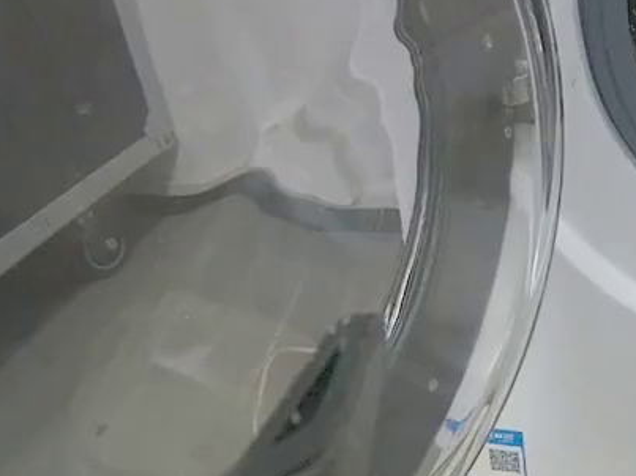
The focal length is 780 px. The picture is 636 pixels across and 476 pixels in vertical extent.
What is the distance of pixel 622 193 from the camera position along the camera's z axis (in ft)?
1.573

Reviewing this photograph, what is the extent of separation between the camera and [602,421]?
56.1 centimetres

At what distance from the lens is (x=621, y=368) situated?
529 millimetres

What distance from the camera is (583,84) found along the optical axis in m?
0.454
